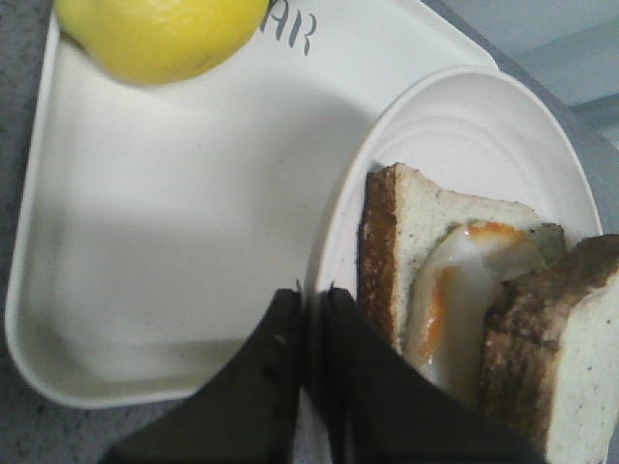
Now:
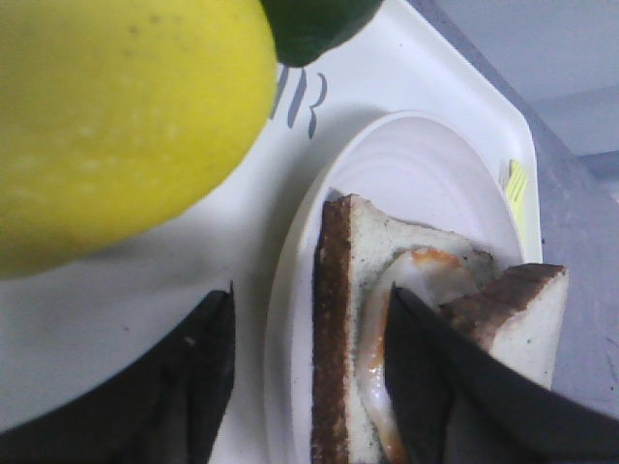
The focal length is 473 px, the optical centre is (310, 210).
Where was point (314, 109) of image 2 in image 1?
[308, 37]
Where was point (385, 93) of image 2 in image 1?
[363, 32]
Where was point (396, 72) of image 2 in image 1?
[371, 17]
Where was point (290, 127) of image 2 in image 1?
[291, 48]
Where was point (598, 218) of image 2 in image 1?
[592, 159]
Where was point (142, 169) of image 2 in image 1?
[205, 17]
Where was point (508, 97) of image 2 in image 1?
[482, 45]
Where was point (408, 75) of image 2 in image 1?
[382, 21]
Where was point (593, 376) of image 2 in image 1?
hidden
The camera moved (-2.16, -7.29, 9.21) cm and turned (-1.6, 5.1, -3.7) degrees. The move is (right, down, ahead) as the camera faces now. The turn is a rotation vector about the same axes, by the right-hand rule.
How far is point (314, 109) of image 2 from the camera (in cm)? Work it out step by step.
In image 1: (308, 37)
Lens distortion: small
Corrected for the turn = (308, 37) rotated by (1.6, -5.1, 3.7) degrees = (277, 20)
Disparity in y = 20 - 109 = -89 px
Pixels from centre = 20 - 210 = -190 px
Depth = (focal length * move down - pixels from centre * move ahead) / disparity = (473 * (-7.29) - (-190) * 9.21) / (-89) = (-3448.17 - (-1749.9)) / (-89) = -1698.27 / (-89) = 19.1 cm
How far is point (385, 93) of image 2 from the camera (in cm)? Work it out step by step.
In image 1: (363, 32)
Lens distortion: small
Corrected for the turn = (363, 32) rotated by (1.6, -5.1, 3.7) degrees = (333, 21)
Disparity in y = 21 - 93 = -72 px
Pixels from centre = 21 - 210 = -189 px
Depth = (focal length * move down - pixels from centre * move ahead) / disparity = (473 * (-7.29) - (-189) * 9.21) / (-72) = (-3448.17 - (-1740.69)) / (-72) = -1707.48 / (-72) = 23.7 cm
